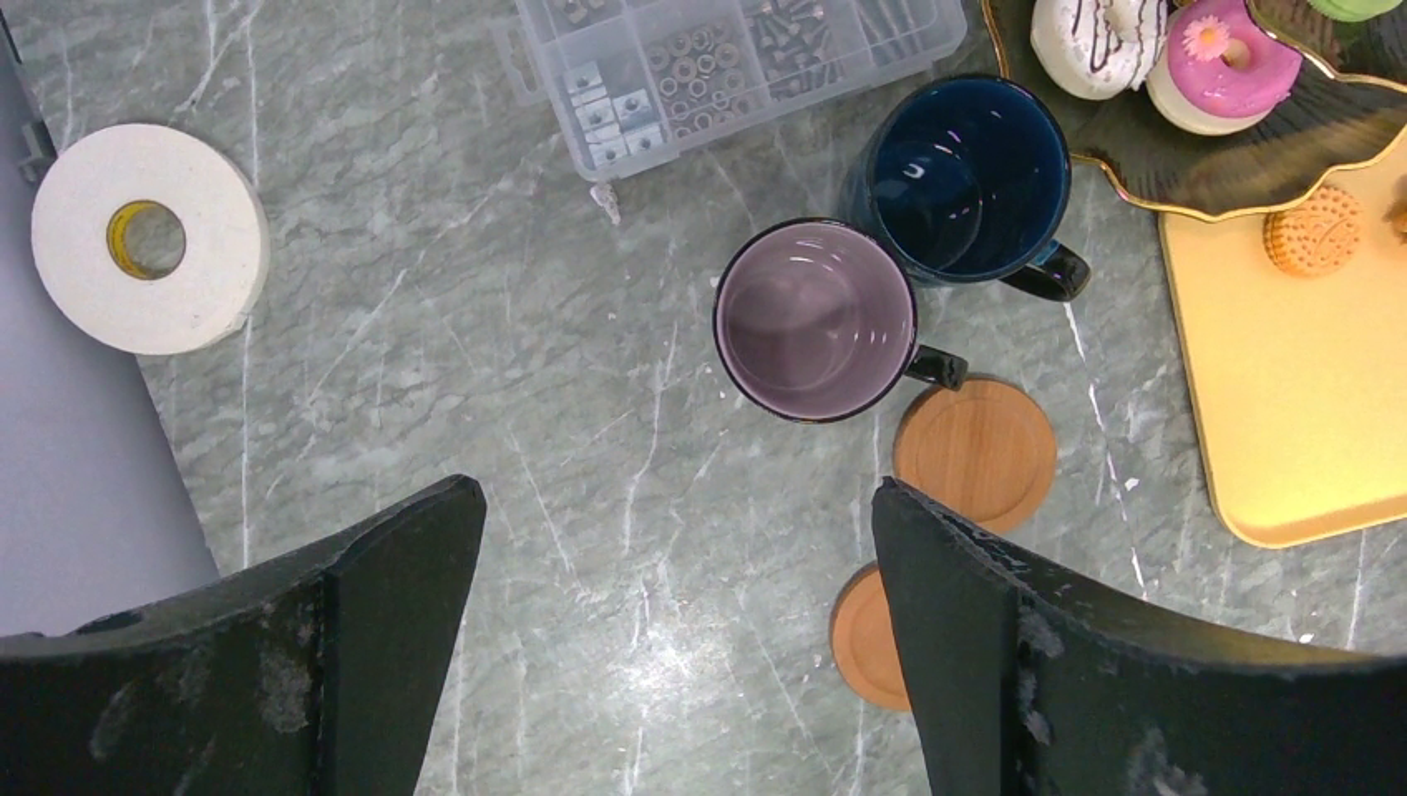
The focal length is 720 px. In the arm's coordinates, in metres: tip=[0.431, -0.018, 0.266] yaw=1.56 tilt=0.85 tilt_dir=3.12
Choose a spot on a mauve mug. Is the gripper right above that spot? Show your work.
Mauve mug: at (812, 317)
Spot straight below the gripper: (686, 416)
Gap right in the image ≈ 0.068 m
Gap up in the image ≈ 0.055 m
Image right, in the arm's axes = (cos(yaw), sin(yaw)) = (cos(1.56), sin(1.56)) = (0.011, 1.000)
Image up, in the arm's axes = (-sin(yaw), cos(yaw)) = (-1.000, 0.011)
Move = gap right × image right + gap up × image up = 0.068 × (0.011, 1.000) + 0.055 × (-1.000, 0.011) = (-0.054, 0.069) m
Target = tip + move = (0.431, -0.018) + (-0.054, 0.069) = (0.377, 0.051) m
Length of the move = √((-0.054)² + 0.069²) = 0.088 m
Lined up (within 0.02 m)? 0.088 ≥ 0.02, so no
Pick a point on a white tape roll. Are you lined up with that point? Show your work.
White tape roll: at (146, 236)
Spot straight below the gripper: (686, 416)
Gap right in the image ≈ -0.294 m
Gap up in the image ≈ 0.097 m
Image right, in the arm's axes = (cos(yaw), sin(yaw)) = (cos(1.56), sin(1.56)) = (0.011, 1.000)
Image up, in the arm's axes = (-sin(yaw), cos(yaw)) = (-1.000, 0.011)
Move = gap right × image right + gap up × image up = -0.294 × (0.011, 1.000) + 0.097 × (-1.000, 0.011) = (-0.100, -0.293) m
Target = tip + move = (0.431, -0.018) + (-0.100, -0.293) = (0.331, -0.311) m
Length of the move = √((-0.100)² + (-0.293)²) = 0.310 m
Lined up (within 0.02 m)? 0.310 ≥ 0.02, so no
